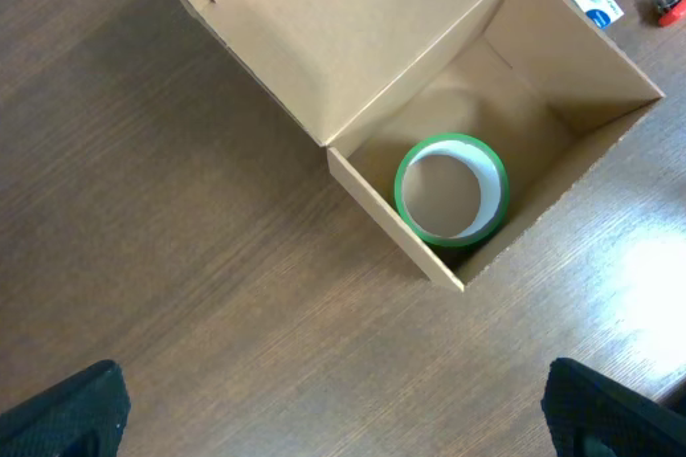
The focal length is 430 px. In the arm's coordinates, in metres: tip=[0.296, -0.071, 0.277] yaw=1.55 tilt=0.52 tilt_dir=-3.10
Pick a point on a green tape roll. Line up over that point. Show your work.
Green tape roll: pixel (465, 149)
Going straight down, the gripper lands at: (352, 287)
Gap right in the picture ≈ 0.093 m
Gap up in the picture ≈ 0.116 m
Picture right, in the arm's axes = (cos(yaw), sin(yaw)) = (cos(1.55), sin(1.55)) = (0.021, 1.000)
Picture up, in the arm's axes = (-sin(yaw), cos(yaw)) = (-1.000, 0.021)
Move = gap right * picture right + gap up * picture up = 0.093 * (0.021, 1.000) + 0.116 * (-1.000, 0.021) = (-0.114, 0.095) m
Target = tip + move = (0.296, -0.071) + (-0.114, 0.095) = (0.182, 0.024) m
Distance to move = sqrt((-0.114)^2 + 0.095^2) = 0.148 m
Lined up before the move (within 0.02 m)? 0.148 >= 0.02, so no
